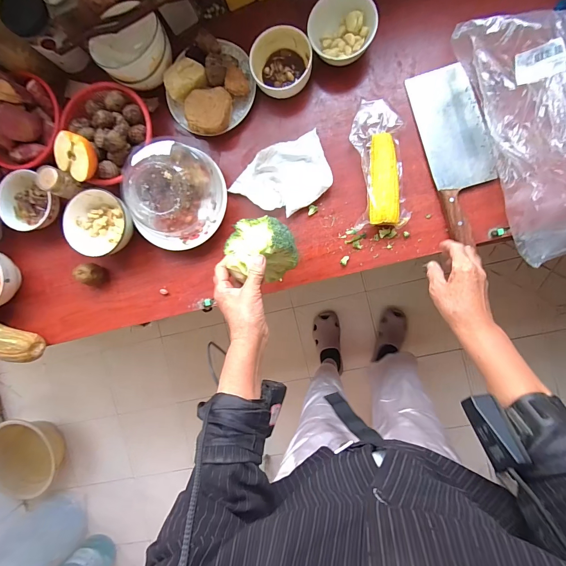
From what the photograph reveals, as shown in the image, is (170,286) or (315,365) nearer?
(170,286)

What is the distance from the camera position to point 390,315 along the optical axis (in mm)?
1212

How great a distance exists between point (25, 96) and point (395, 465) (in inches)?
32.22

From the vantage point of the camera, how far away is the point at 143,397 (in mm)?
1408

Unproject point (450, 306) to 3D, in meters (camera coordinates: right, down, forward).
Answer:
(0.217, 0.030, 0.423)

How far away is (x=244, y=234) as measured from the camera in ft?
1.62

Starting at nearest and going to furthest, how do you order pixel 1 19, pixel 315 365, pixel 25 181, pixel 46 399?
pixel 1 19 < pixel 25 181 < pixel 315 365 < pixel 46 399

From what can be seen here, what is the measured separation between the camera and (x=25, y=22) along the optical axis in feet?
1.82

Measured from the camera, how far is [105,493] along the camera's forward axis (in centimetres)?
143.8

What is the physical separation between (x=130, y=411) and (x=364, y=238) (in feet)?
4.42

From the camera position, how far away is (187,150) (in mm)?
571

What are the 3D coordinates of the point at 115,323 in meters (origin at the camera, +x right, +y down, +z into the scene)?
(-0.340, 0.083, 0.662)

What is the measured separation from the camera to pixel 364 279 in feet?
4.16

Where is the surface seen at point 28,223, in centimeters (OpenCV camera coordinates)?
(-49.0, -11.4, 62.7)

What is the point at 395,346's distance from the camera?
1164 millimetres

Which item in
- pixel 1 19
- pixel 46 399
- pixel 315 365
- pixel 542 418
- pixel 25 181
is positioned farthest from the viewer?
pixel 46 399

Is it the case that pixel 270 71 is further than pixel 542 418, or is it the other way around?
pixel 270 71

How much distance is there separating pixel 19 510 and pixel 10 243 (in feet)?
4.79

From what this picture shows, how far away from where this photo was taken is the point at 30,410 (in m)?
1.43

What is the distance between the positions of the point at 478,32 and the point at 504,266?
1.01 meters

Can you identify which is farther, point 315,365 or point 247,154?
point 315,365

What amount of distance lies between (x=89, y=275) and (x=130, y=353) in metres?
0.87

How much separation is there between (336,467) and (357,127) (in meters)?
0.51
